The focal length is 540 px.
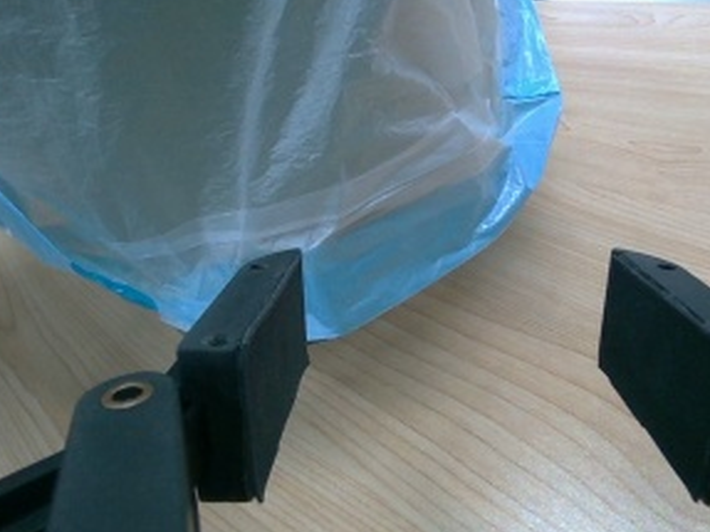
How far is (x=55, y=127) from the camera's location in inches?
6.75

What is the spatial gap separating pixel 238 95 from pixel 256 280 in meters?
0.094

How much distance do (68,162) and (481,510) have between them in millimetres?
168

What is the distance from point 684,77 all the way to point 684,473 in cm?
32.8

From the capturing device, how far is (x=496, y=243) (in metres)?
0.251

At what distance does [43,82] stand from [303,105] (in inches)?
2.97

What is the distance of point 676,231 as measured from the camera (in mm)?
223

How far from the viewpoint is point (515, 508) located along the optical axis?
0.523ft

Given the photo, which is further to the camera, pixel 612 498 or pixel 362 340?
pixel 362 340

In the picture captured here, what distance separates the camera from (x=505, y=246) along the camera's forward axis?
0.248 metres

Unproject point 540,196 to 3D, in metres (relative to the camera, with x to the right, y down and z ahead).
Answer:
(0.096, -0.036, 0.268)

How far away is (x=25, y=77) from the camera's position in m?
0.166

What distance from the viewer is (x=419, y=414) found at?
0.195 meters

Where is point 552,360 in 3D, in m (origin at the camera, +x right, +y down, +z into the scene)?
(0.074, 0.035, 0.195)

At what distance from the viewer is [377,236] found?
0.603ft

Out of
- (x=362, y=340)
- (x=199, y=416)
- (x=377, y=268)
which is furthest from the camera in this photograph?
(x=362, y=340)

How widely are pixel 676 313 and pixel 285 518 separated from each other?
14.8 centimetres

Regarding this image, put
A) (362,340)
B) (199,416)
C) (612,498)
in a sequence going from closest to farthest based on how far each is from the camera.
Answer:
(199,416), (612,498), (362,340)

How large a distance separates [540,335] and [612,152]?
135 millimetres

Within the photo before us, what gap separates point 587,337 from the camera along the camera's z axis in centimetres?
19.7

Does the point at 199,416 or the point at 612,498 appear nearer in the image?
the point at 199,416

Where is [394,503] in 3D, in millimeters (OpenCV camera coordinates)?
(13, 76, 173)

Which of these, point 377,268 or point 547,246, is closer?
point 377,268
